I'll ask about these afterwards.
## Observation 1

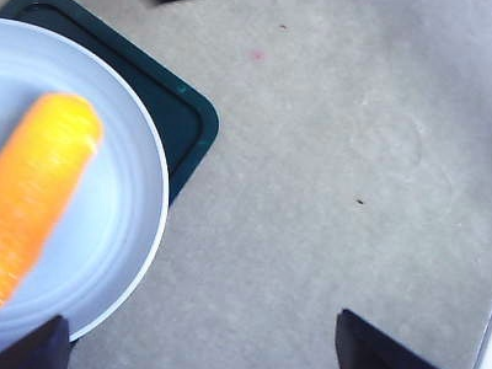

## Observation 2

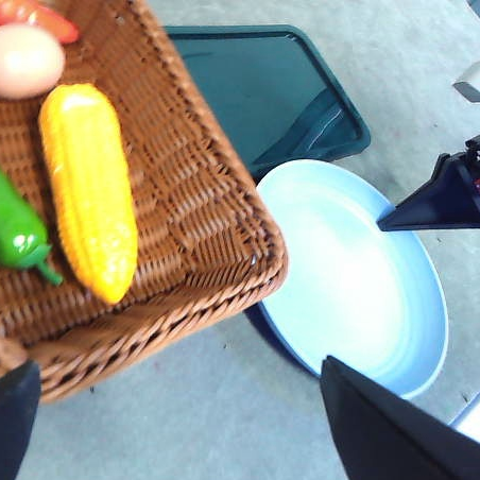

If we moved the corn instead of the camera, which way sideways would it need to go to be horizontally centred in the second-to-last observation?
right

